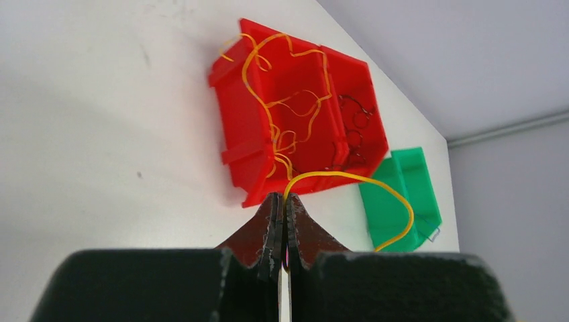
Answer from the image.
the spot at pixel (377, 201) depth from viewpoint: 47.3 centimetres
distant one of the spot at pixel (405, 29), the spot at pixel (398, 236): The spot at pixel (405, 29)
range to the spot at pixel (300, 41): 33.7 centimetres
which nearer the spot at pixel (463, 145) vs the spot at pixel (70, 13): The spot at pixel (70, 13)
